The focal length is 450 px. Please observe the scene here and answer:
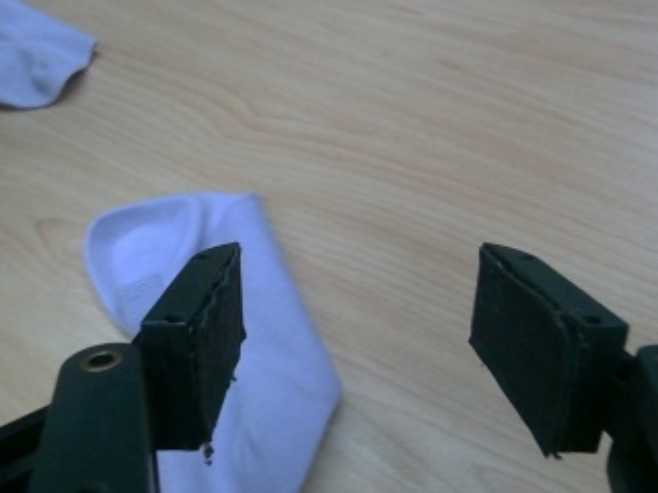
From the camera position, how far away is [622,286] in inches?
7.45

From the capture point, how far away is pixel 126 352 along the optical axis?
0.219 ft

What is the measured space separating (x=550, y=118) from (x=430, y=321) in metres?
0.155

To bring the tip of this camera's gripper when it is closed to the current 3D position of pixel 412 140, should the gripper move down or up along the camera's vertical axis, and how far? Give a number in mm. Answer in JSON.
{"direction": "up", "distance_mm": 64}

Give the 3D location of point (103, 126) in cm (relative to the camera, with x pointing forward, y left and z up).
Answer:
(24.9, 12.8, 6.8)

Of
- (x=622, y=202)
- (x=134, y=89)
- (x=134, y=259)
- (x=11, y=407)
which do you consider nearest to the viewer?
(x=11, y=407)

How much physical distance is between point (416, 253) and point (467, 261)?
0.022m

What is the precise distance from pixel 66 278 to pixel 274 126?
0.131 meters

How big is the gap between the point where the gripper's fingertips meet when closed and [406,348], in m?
0.071

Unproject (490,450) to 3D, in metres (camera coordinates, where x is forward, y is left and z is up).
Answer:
(0.150, -0.054, -0.069)

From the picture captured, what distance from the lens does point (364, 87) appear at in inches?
10.74

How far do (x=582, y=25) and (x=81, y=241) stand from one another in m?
0.352

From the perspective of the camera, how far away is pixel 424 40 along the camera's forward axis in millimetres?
306

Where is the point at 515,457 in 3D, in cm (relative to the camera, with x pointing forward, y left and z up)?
(14.9, -6.2, -7.0)

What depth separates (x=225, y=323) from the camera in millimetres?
83

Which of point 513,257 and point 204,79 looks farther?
point 204,79

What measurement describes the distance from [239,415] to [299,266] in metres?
0.067

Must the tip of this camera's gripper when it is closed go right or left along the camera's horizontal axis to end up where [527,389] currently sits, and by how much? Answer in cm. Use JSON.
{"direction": "right", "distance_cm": 2.8}

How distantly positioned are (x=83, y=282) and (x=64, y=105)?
13.4 cm

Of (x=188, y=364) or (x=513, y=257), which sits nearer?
(x=188, y=364)

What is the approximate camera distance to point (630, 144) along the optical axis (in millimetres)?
243

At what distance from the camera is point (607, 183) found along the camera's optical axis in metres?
0.226

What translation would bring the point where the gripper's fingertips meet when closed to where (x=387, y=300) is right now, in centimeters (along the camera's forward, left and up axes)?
(7.2, -1.7, -1.6)

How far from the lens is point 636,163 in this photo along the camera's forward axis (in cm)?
23.5

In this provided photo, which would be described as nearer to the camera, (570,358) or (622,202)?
(570,358)

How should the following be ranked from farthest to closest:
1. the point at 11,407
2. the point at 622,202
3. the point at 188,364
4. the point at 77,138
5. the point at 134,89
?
the point at 134,89 → the point at 77,138 → the point at 622,202 → the point at 11,407 → the point at 188,364

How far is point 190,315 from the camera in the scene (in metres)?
0.069
